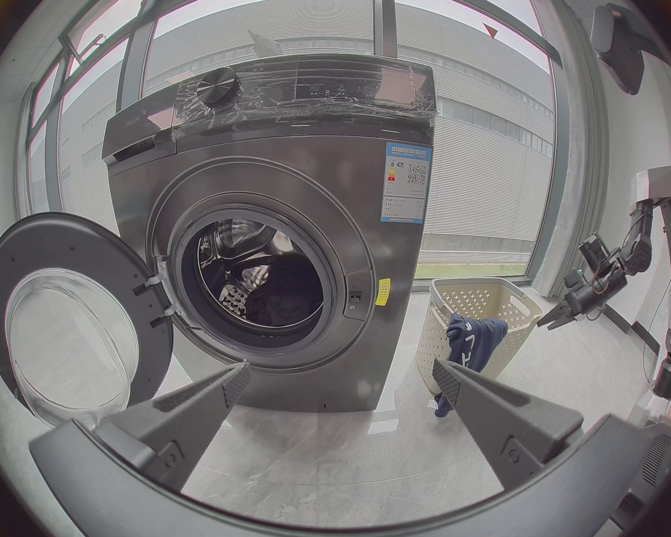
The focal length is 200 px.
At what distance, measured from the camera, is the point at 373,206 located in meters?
0.263

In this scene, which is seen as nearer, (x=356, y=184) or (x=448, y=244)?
(x=356, y=184)

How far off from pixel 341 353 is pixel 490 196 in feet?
4.251

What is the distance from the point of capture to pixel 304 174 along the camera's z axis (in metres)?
0.244

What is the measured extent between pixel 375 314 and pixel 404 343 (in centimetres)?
58.4

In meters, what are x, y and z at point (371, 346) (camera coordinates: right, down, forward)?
(0.075, 0.163, 0.387)

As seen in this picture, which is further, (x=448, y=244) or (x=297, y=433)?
(x=448, y=244)

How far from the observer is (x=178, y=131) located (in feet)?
0.647

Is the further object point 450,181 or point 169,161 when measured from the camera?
point 450,181

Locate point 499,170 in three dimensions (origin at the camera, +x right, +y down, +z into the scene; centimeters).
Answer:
(102.7, -61.5, 90.7)

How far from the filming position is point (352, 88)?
187mm

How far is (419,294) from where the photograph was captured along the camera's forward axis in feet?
3.816

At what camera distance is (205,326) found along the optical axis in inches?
14.66

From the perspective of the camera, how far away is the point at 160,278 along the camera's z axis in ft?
1.017

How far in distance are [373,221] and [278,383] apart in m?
0.457

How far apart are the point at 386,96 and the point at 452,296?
680mm

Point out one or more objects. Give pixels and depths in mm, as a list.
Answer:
- drum (278, 300): 487 mm

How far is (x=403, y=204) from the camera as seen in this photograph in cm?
26.1
